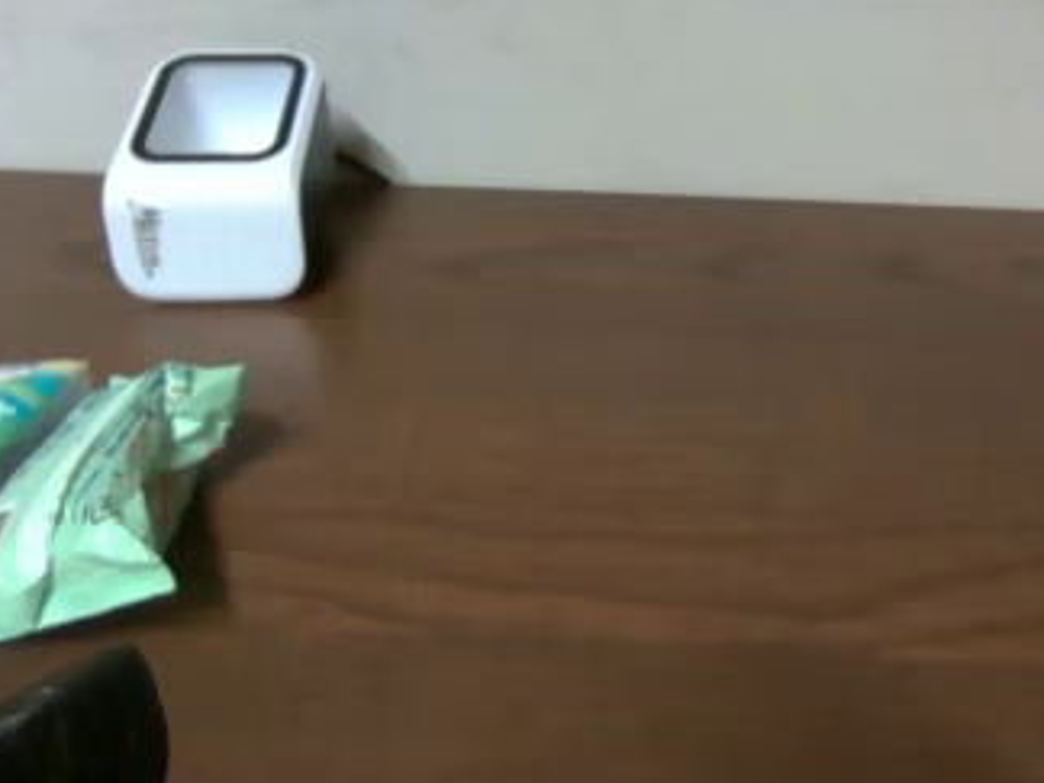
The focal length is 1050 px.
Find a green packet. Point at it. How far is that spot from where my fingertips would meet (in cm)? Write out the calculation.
Where the fingertips would meet: at (674, 737), depth ≈ 9.5 cm
Green packet: at (59, 555), depth ≈ 29.8 cm
Ahead = object depth - fingertip depth = 29.8 - 9.5 = 20.3 cm
Right of the fingertips ≈ -17.7 cm
Down from the fingertips ≈ 2.3 cm
Total distance = sqrt(ahead^2 + right^2 + down^2) = sqrt(20.3^2 + (-17.7)^2 + 2.3^2) = 27.0 cm
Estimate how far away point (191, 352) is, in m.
0.449
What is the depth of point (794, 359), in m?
0.454
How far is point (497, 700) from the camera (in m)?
0.295
